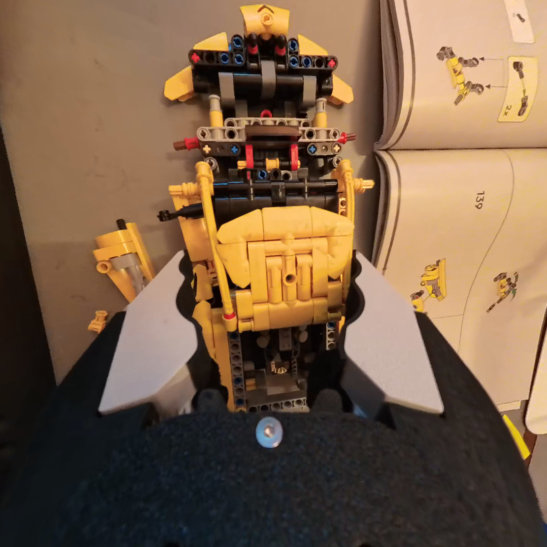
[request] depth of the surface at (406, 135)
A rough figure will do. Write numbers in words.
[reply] fifteen centimetres
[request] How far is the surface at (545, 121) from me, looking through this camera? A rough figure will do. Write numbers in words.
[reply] sixteen centimetres
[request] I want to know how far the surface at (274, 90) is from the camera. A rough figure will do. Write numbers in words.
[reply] fourteen centimetres
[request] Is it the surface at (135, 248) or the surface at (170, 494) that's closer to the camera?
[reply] the surface at (170, 494)
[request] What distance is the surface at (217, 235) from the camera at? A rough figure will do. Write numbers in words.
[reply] eleven centimetres
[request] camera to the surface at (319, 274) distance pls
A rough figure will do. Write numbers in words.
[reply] twelve centimetres
